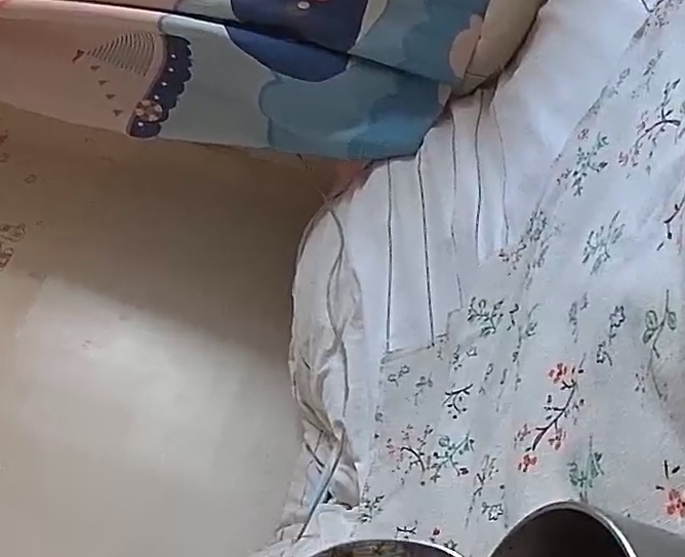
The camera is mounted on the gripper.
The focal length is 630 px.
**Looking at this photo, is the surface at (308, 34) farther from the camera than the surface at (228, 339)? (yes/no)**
no

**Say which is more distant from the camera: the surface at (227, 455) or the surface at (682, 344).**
surface at (227, 455)

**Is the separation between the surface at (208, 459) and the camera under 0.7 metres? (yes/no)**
no

